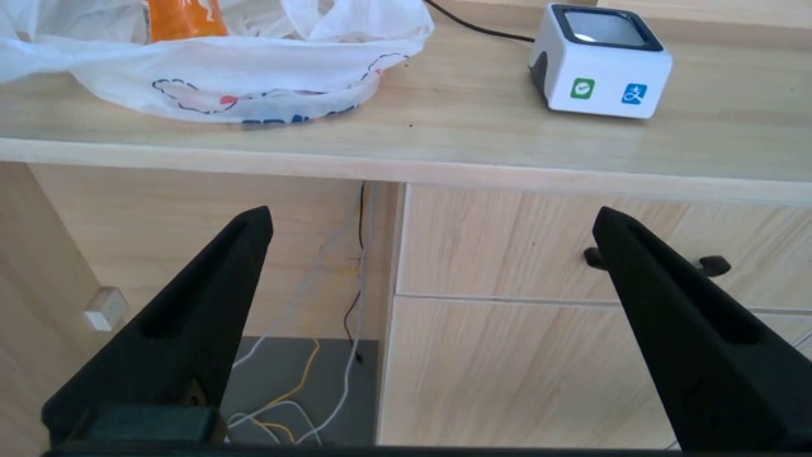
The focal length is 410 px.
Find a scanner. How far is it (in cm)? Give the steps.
Position in the image: (599, 57)
Edges: (531, 54), (671, 69)
Size in pixels = sqrt((671 - 531)**2 + (69 - 54)**2) = 141 px
Real size ~ 12.1 cm
Depth = focal length * real size / size in pixels = 410 * 12.1 / 141 = 35.2 cm
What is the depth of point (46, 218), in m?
0.856
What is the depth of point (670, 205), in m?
0.323
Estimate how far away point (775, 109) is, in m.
0.418
